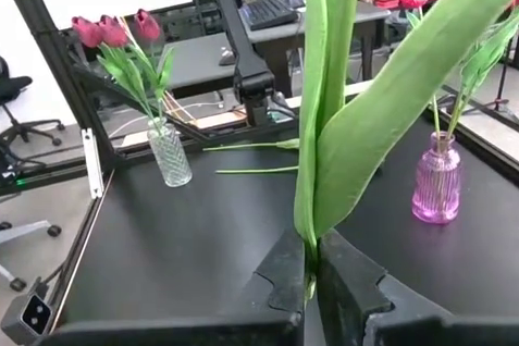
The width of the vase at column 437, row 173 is 0.059 meters.
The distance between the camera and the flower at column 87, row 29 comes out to 0.492 meters.
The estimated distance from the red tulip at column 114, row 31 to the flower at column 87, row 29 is 0.037 meters.
